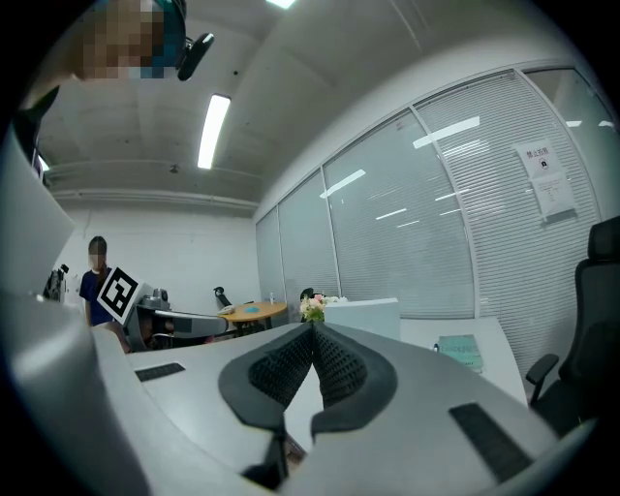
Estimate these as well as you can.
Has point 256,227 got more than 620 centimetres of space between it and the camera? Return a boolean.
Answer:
false
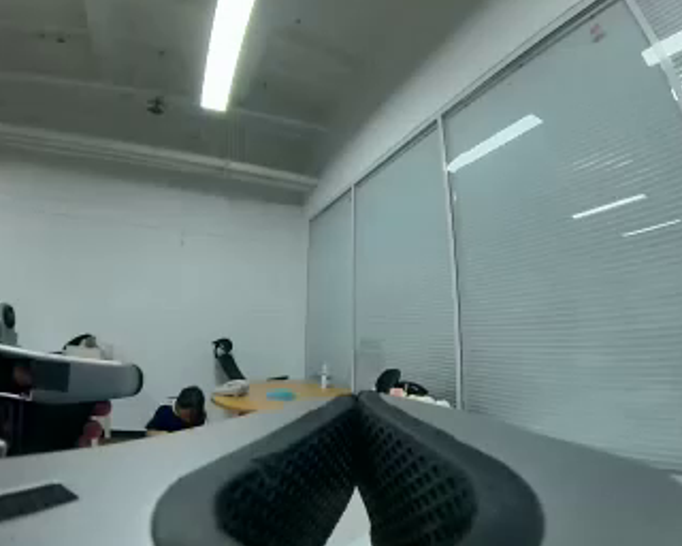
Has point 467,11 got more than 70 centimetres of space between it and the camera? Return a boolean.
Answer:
true
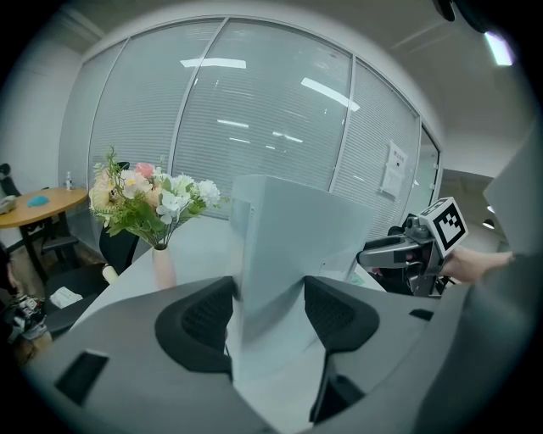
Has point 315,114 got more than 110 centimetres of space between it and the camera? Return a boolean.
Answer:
false
